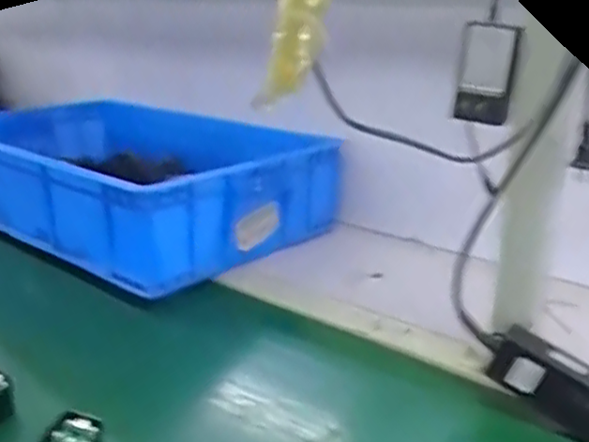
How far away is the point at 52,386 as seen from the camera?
1023 millimetres

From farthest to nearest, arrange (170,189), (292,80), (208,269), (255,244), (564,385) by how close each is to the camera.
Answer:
(255,244), (208,269), (170,189), (564,385), (292,80)

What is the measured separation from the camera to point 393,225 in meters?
0.986

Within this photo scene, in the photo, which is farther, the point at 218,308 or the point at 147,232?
the point at 218,308

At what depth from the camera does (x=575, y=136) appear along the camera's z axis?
21.54 inches

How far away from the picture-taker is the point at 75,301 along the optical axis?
3.128 feet

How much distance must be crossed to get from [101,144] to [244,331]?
0.868 meters

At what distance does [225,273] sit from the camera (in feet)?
2.895

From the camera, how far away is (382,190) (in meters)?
0.982

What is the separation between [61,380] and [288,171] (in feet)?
1.603

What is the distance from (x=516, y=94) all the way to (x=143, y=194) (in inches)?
16.22

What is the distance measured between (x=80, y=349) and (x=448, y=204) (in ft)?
1.991

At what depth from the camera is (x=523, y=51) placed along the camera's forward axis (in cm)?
55.3

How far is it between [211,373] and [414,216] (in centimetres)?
40.2

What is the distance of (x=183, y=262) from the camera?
822mm

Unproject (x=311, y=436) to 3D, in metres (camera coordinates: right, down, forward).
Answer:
(0.015, 0.184, 0.557)

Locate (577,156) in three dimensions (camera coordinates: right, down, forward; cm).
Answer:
(24.2, -5.5, 55.8)

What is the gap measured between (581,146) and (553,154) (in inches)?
1.18

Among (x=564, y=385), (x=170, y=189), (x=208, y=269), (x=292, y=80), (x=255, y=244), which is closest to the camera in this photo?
(x=292, y=80)

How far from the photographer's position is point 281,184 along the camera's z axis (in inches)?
38.20

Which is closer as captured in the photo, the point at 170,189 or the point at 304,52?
the point at 304,52

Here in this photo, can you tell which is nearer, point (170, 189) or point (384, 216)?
point (170, 189)

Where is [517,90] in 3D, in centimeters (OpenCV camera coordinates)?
(19.4, -11.4, 56.9)
